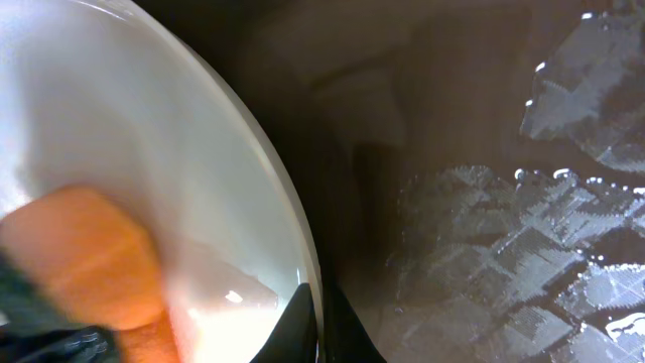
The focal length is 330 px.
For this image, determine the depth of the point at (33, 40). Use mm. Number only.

107

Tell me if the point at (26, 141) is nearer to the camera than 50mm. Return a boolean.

False

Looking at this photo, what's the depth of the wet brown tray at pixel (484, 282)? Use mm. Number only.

84

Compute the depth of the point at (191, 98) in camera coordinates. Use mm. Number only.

95

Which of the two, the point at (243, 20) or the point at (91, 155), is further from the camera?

point at (91, 155)

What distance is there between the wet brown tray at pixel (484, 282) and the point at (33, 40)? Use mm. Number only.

157

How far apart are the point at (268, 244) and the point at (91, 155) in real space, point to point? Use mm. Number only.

73

